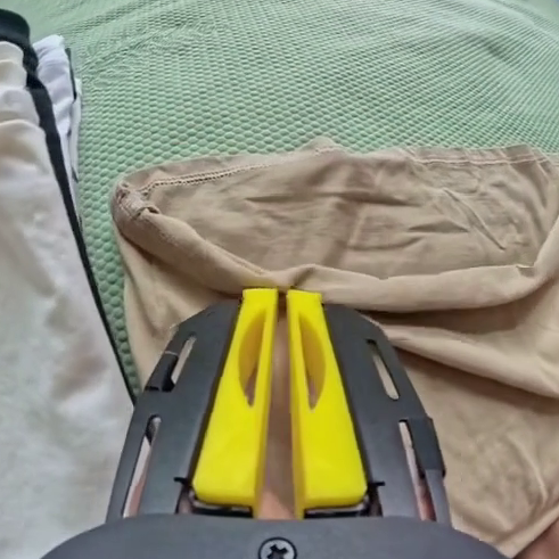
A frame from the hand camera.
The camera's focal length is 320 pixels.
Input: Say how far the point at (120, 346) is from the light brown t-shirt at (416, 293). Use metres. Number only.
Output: 0.182
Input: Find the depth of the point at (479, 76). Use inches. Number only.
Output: 11.3
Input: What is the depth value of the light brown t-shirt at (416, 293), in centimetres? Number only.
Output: 19.1
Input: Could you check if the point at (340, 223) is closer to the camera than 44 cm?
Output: Yes
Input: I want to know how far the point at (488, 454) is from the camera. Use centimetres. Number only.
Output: 17.1
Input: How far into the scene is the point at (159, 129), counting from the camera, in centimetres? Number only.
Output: 21.5
